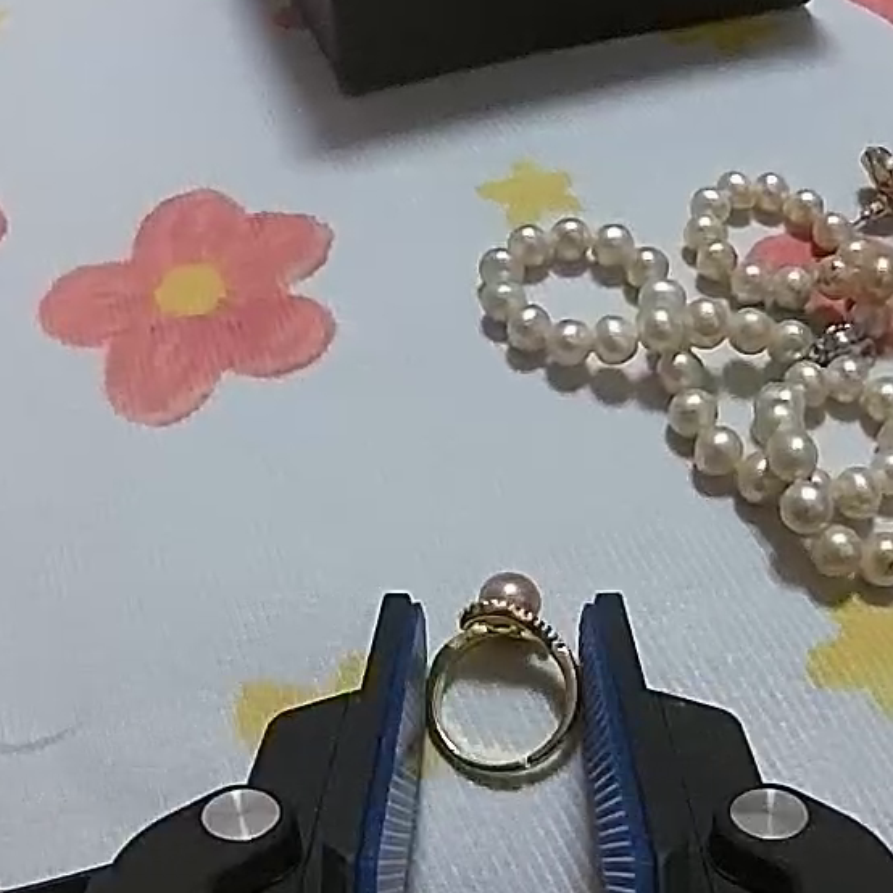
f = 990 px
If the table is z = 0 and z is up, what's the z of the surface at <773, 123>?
Its height is 0.0 centimeters.
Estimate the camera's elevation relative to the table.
The camera is at 12.5 centimeters.
